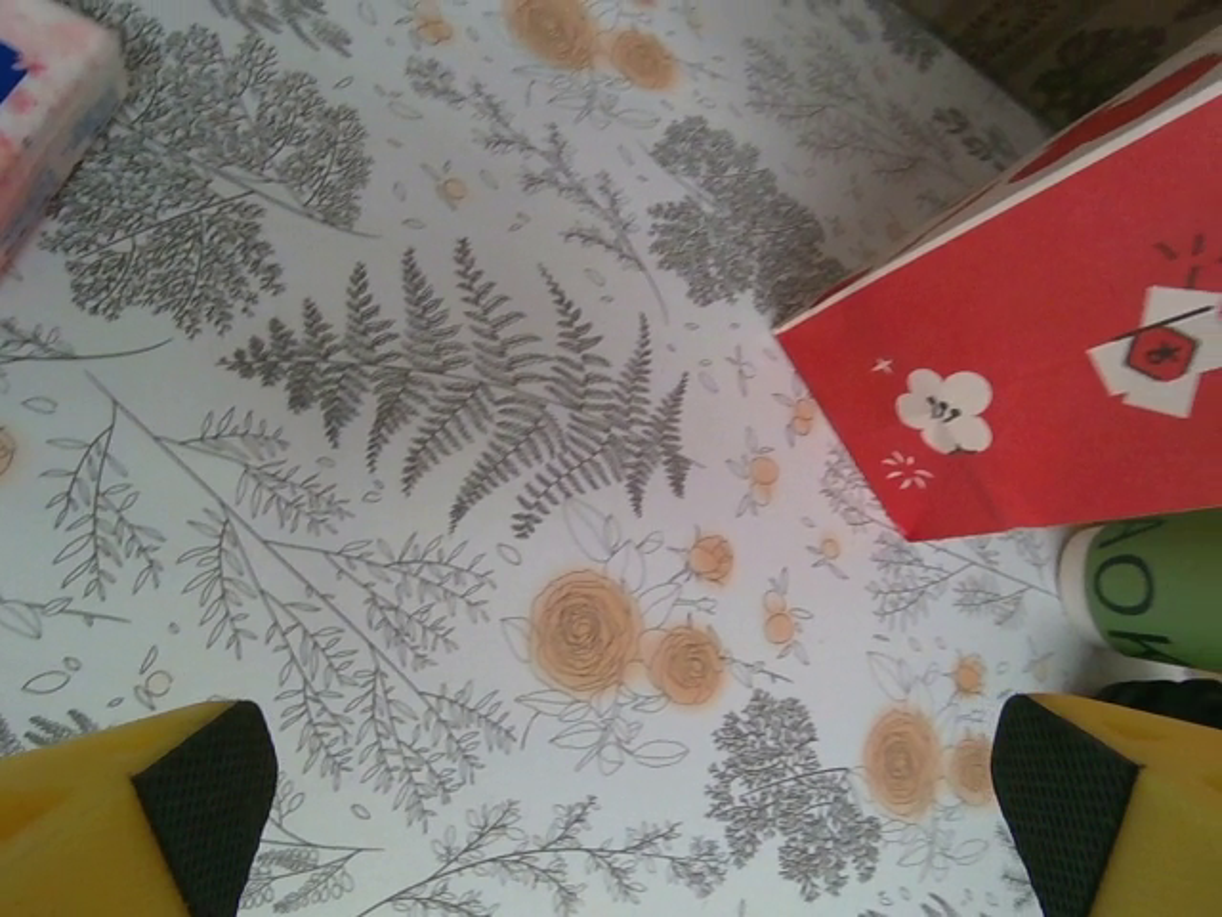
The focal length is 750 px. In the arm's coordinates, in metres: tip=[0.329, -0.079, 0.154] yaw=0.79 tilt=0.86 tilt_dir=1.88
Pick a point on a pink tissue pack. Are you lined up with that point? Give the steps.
Pink tissue pack: pixel (62, 62)
Going straight down, the gripper lands at: (398, 703)
Offset right in the image: about -0.101 m
Offset up in the image: about 0.159 m
Image right, in the arm's axes = (cos(yaw), sin(yaw)) = (cos(0.79), sin(0.79)) = (0.704, 0.710)
Image up, in the arm's axes = (-sin(yaw), cos(yaw)) = (-0.710, 0.704)
Move = offset right * image right + offset up * image up = -0.101 * (0.704, 0.710) + 0.159 * (-0.710, 0.704) = (-0.184, 0.040) m
Target = tip + move = (0.329, -0.079) + (-0.184, 0.040) = (0.145, -0.039) m
Distance to move = sqrt((-0.184)^2 + 0.040^2) = 0.188 m
Lined up (within 0.02 m)? 0.188 >= 0.02, so no
